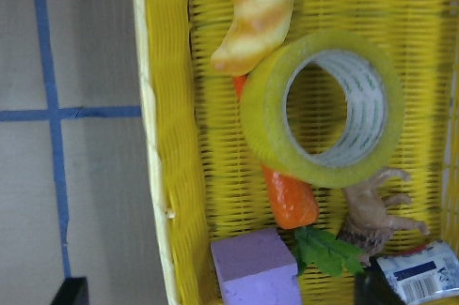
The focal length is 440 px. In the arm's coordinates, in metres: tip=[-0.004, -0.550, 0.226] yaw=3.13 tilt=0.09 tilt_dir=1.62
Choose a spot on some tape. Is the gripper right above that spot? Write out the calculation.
Tape: at (355, 61)
Going straight down, the gripper lands at: (200, 147)
Gap right in the picture ≈ 0.110 m
Gap up in the picture ≈ 0.071 m
Picture right, in the arm's axes = (cos(yaw), sin(yaw)) = (cos(3.13), sin(3.13)) = (-1.000, 0.012)
Picture up, in the arm's axes = (-sin(yaw), cos(yaw)) = (-0.012, -1.000)
Move = gap right × picture right + gap up × picture up = 0.110 × (-1.000, 0.012) + 0.071 × (-0.012, -1.000) = (-0.111, -0.070) m
Goal = tip + move = (-0.004, -0.550) + (-0.111, -0.070) = (-0.115, -0.620) m
Length of the move = √((-0.111)² + (-0.070)²) = 0.131 m
Lined up (within 0.02 m)? 0.131 ≥ 0.02, so no
